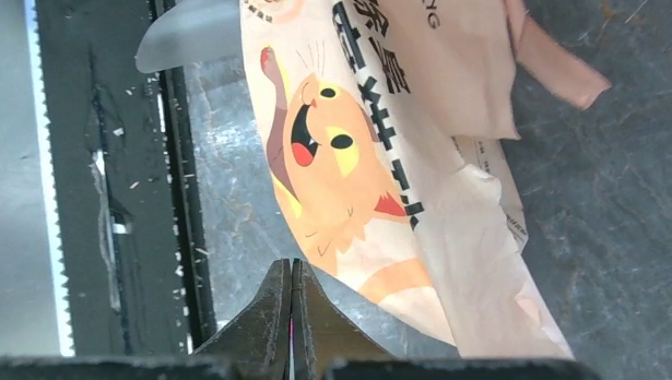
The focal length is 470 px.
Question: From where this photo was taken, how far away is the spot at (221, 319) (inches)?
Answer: 14.0 inches

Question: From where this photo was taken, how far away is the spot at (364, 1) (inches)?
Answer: 7.3 inches

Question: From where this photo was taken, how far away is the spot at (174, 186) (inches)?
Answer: 14.7 inches

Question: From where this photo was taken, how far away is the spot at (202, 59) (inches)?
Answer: 14.1 inches

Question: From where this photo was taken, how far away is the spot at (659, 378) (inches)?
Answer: 11.5 inches

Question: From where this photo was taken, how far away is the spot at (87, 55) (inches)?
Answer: 15.5 inches

